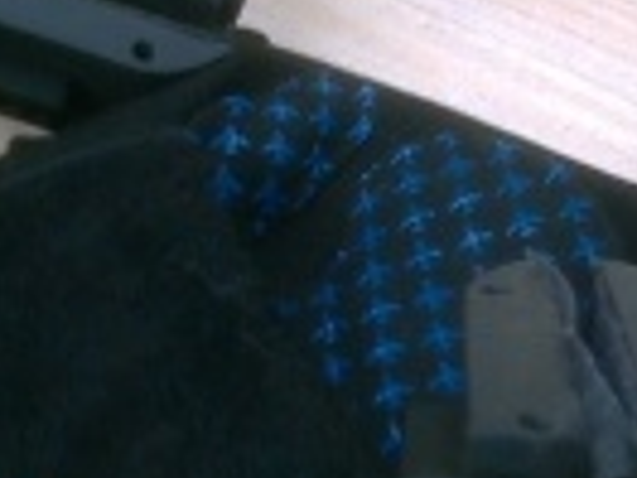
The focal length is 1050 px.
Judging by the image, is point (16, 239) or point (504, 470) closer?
point (504, 470)

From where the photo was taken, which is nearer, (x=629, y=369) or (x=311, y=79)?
(x=629, y=369)

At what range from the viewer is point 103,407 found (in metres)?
0.122

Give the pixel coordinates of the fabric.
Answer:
(605,398)

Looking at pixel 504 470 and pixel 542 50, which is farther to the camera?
pixel 542 50

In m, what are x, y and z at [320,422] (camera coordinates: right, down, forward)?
(0.001, 0.018, 0.101)

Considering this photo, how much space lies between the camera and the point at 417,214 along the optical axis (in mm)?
131

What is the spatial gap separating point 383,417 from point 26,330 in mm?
47

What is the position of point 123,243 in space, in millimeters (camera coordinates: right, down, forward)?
(-23, 1, 130)

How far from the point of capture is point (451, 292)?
4.37 inches

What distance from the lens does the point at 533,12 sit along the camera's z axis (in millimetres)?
159

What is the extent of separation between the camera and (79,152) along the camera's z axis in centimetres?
13.5

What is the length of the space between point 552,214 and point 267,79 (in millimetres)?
54

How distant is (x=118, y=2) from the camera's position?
0.526 ft

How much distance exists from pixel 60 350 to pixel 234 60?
0.163 feet

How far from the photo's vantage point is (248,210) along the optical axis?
0.461 feet

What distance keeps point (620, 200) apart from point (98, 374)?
0.203 ft

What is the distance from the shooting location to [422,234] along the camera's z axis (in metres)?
0.124
